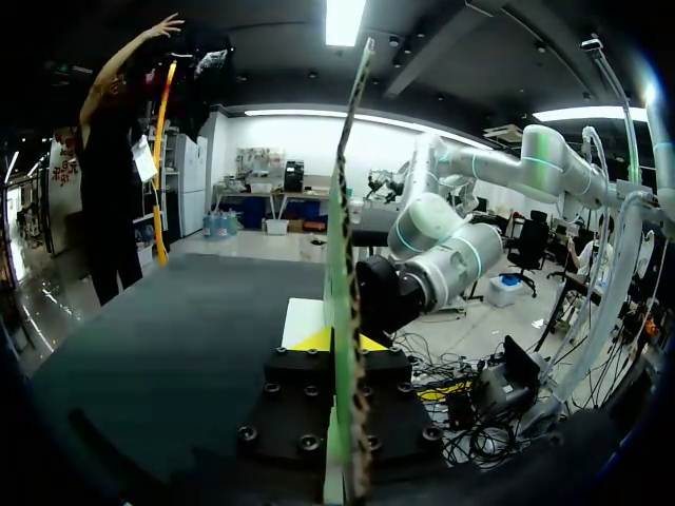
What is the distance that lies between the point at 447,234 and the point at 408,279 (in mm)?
145

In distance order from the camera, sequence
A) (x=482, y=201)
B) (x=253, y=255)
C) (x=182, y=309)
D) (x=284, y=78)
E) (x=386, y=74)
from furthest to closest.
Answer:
(x=482, y=201) > (x=284, y=78) > (x=386, y=74) > (x=253, y=255) > (x=182, y=309)

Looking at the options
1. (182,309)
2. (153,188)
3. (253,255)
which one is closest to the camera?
(182,309)

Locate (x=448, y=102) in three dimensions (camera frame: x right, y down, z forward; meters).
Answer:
(2.514, -3.319, 3.873)

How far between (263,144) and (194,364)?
17.003ft

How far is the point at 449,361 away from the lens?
123.4cm

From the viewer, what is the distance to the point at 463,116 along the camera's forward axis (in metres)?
3.964

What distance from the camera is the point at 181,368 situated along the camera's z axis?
0.801 feet

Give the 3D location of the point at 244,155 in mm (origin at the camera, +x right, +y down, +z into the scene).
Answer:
(-2209, -2136, 4545)

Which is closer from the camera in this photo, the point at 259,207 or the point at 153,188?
the point at 153,188

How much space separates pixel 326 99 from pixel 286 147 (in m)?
1.396

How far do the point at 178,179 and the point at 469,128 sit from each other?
623.3 centimetres

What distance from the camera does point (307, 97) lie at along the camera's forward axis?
3872 mm

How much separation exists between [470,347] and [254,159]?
5.170 meters

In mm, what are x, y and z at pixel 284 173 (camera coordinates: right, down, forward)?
(-1220, -1641, 4663)

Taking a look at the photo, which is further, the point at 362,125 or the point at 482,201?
the point at 482,201

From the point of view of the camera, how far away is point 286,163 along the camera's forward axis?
4272 mm

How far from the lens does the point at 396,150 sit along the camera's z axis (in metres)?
4.626

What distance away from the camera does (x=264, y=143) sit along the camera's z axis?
4516 millimetres

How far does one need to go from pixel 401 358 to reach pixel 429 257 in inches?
10.56

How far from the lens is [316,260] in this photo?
2.399 meters

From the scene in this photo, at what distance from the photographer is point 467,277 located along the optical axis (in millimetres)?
324

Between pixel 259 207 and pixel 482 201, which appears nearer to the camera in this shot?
pixel 259 207
